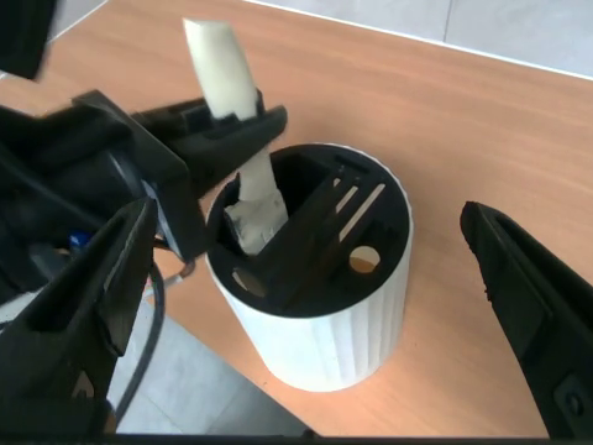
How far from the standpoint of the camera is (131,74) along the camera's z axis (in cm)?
79.0

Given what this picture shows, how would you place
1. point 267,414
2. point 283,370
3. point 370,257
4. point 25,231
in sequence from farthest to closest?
1. point 267,414
2. point 283,370
3. point 370,257
4. point 25,231

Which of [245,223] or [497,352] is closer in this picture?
[245,223]

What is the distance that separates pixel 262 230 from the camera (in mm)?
291

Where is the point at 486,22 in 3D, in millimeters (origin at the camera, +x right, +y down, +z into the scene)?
(295, -312, 635)

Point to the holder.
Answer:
(320, 334)

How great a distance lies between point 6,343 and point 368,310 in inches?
8.68

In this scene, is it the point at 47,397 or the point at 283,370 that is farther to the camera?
the point at 283,370

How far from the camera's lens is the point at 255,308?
9.98 inches

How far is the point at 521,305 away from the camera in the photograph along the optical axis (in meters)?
0.09

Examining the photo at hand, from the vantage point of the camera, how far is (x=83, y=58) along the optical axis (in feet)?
2.81

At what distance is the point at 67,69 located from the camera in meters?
0.84

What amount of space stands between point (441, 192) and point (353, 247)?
0.974 ft

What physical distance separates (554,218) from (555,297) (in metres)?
0.47

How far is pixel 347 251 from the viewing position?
26.6cm

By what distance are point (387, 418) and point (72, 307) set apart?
0.38 m

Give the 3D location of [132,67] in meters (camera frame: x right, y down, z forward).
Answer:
(-0.334, -0.316, 0.805)

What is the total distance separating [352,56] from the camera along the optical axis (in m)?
0.72
